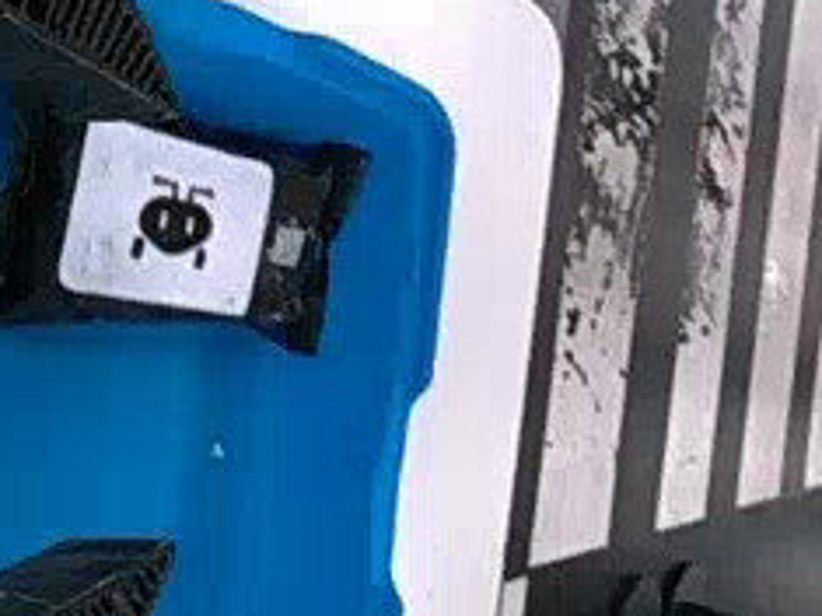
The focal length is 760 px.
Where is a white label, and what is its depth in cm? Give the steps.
Position in the image: (173, 201)
Opposite edges: (76, 202), (261, 240)
Apparent size = √((261 - 76)² + (240 - 202)²) = 189 px
Actual size ≈ 6.5 cm
Distance = focal length × actual size / apparent size = 760 × 6.5 / 189 = 26.1 cm
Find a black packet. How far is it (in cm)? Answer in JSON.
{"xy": [316, 173], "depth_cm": 29.9}
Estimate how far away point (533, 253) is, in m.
0.487
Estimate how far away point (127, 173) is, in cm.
23.7
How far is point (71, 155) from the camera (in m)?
0.226
